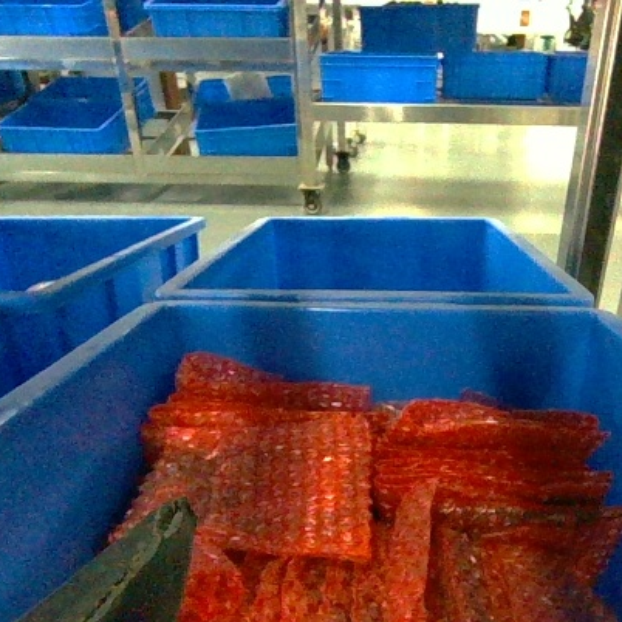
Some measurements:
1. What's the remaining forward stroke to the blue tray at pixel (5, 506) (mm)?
Roughly 131mm
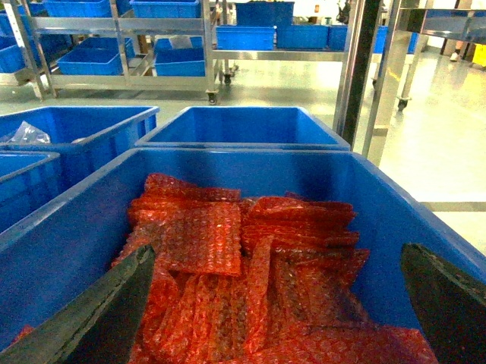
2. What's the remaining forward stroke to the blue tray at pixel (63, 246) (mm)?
Roughly 134mm
